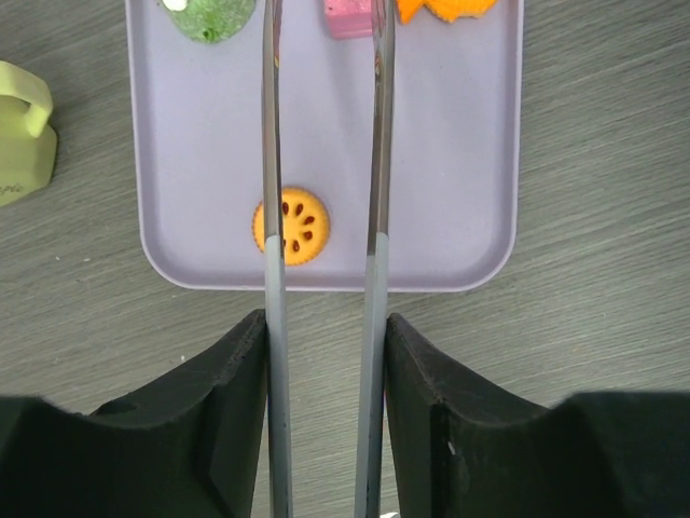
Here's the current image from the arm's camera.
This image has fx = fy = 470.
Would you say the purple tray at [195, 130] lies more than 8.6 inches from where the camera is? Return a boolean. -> true
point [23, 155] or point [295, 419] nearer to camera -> point [23, 155]
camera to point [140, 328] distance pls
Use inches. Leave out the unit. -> 12.0
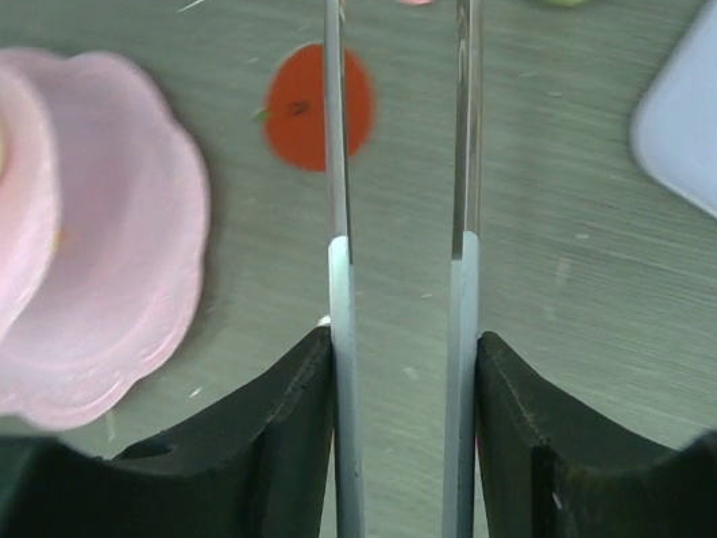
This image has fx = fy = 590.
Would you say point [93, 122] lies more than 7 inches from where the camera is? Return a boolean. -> true
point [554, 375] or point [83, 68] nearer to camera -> point [554, 375]
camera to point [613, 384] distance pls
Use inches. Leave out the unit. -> 13.5
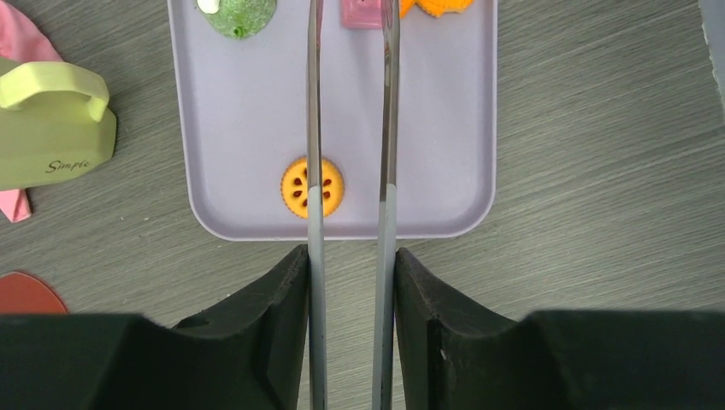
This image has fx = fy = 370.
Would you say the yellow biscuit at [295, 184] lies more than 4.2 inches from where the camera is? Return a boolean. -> true
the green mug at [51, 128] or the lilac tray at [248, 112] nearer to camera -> green mug
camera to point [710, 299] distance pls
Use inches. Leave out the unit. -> 10.1
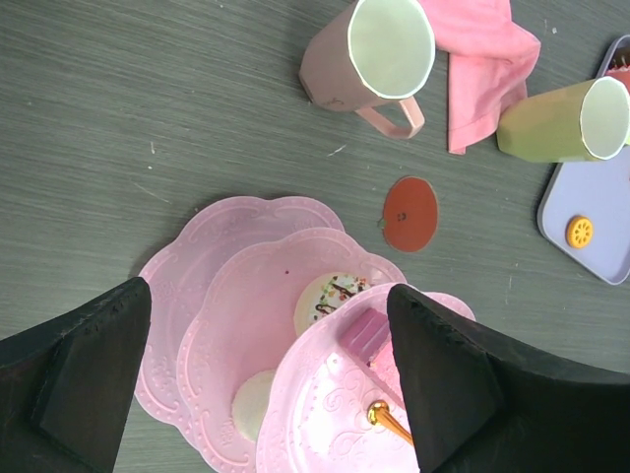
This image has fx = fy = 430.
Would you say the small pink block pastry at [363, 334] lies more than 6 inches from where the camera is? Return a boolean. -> true
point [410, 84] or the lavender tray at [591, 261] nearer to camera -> point [410, 84]
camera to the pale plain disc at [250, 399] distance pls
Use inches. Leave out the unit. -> 12.1
